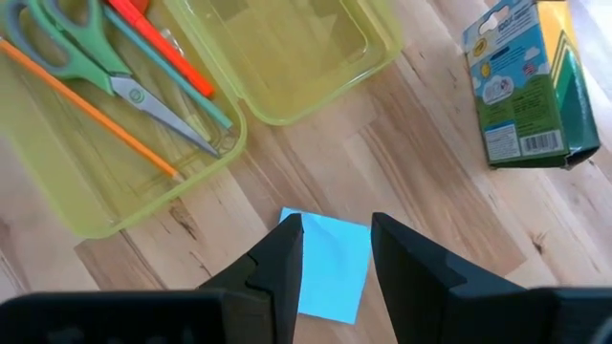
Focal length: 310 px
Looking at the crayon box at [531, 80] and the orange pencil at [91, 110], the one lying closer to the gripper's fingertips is the crayon box.
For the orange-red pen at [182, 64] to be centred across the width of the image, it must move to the right.
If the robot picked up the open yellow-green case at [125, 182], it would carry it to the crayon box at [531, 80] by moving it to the right in the frame.
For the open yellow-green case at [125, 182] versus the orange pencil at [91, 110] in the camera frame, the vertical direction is down.
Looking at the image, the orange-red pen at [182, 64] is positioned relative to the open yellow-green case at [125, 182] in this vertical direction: up.
